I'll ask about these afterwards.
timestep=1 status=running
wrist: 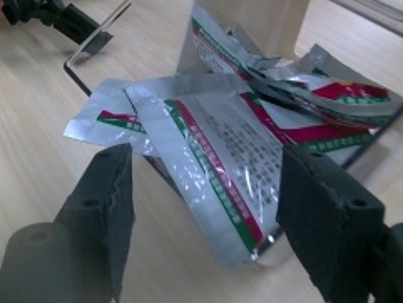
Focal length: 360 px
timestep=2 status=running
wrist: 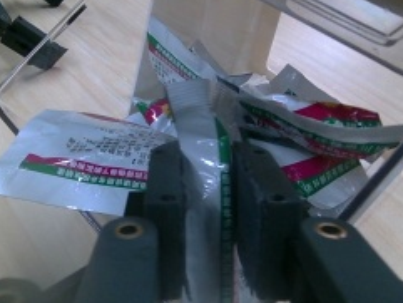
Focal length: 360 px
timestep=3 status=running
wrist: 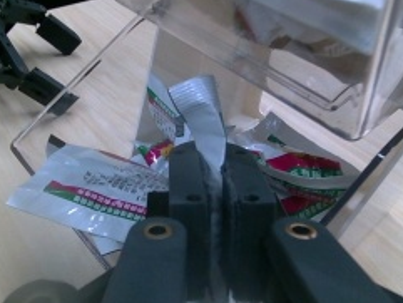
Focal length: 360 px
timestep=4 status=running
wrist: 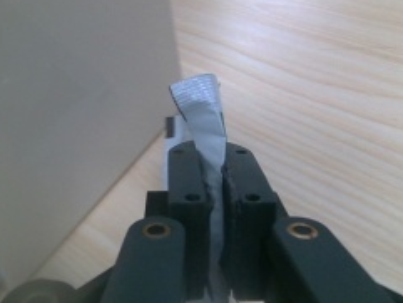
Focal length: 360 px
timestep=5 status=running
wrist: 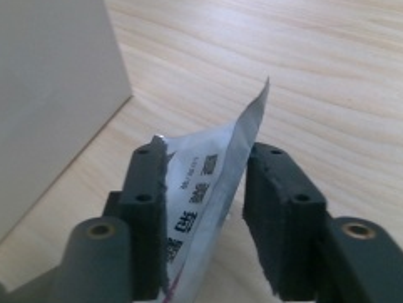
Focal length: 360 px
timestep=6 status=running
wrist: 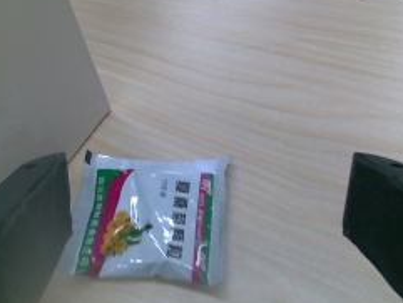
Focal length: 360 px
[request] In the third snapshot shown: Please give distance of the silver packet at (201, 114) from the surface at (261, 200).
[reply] approx. 46 millimeters
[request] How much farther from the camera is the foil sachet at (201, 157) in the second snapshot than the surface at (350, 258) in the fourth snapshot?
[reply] 38 millimeters
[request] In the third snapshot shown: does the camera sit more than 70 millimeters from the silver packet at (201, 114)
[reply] yes
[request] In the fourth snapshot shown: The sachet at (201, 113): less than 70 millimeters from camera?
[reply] no
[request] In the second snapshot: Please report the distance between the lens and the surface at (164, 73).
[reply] approx. 186 millimeters
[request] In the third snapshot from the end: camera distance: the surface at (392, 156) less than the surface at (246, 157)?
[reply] no
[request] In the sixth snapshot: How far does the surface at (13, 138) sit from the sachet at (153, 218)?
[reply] approx. 77 millimeters
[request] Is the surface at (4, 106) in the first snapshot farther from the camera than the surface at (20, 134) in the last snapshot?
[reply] yes
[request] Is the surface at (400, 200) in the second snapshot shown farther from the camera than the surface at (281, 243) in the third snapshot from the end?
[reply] yes
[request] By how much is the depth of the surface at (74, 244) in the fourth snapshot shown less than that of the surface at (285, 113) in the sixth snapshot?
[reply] 60 millimeters
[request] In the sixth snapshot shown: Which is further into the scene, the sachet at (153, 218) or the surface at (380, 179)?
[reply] the sachet at (153, 218)
